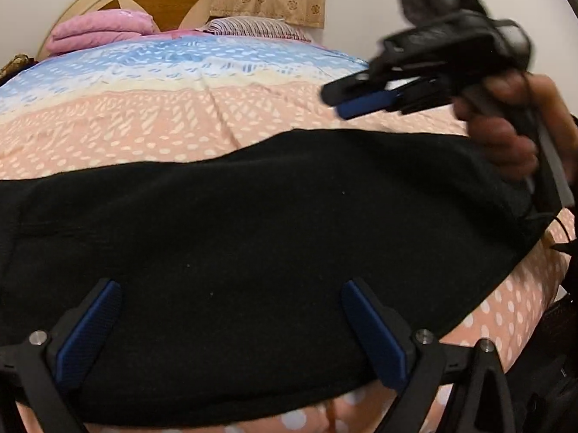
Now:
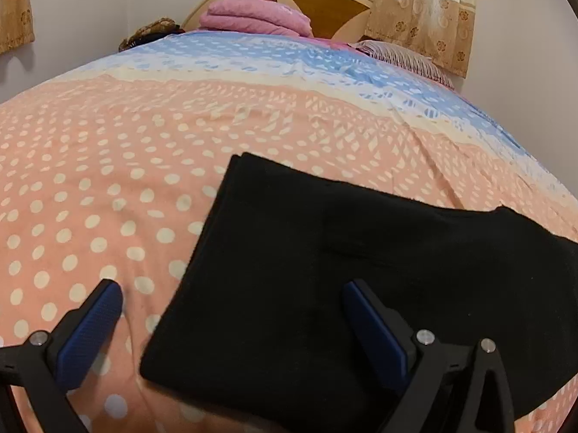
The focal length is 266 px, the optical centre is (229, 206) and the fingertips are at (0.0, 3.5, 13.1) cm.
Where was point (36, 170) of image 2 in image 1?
out of view
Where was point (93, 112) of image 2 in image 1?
out of view
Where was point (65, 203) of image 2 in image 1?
out of view
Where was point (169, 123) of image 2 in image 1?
out of view
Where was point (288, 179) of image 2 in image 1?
[7, 191]
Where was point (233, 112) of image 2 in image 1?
[24, 142]
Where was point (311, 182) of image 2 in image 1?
[22, 186]
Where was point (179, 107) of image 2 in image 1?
out of view
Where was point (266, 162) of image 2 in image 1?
out of view
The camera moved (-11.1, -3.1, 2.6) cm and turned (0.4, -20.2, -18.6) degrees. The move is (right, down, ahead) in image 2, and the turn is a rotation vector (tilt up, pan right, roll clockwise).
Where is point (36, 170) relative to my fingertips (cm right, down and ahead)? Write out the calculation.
Same point in image 1: out of view, so can't triangulate
Depth by eye ~ 17.3 cm
Right of the camera ~ -15.7 cm
Down from the camera ~ -2.9 cm
Offset = (right, down, depth) - fingertips = (-15.7, -2.9, 17.3) - (0.0, 3.5, 13.1) = (-15.7, -6.4, 4.2) cm
Between the fingers? no
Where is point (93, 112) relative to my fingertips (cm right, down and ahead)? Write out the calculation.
Same point in image 1: out of view, so can't triangulate
Depth by eye ~ 26.0 cm
Right of the camera ~ -15.6 cm
Down from the camera ~ -10.7 cm
Offset = (right, down, depth) - fingertips = (-15.6, -10.7, 26.0) - (0.0, 3.5, 13.1) = (-15.6, -14.2, 12.9) cm
Between the fingers? no
